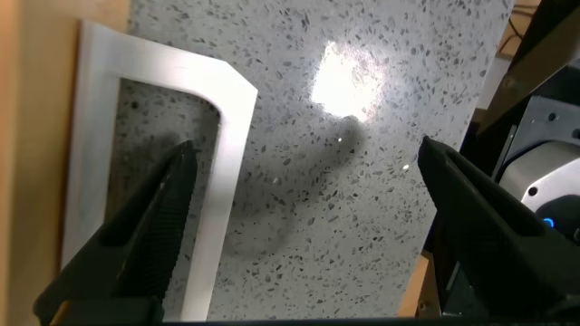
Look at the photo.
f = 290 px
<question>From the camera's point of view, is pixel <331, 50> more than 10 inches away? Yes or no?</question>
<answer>no</answer>
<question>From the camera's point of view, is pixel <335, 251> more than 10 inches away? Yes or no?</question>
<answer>no</answer>
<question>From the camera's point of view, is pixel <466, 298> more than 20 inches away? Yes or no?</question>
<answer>no</answer>
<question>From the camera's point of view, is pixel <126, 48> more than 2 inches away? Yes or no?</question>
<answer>yes</answer>
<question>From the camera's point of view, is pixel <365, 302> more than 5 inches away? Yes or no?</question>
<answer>yes</answer>
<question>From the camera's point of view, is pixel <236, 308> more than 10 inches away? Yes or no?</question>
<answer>no</answer>
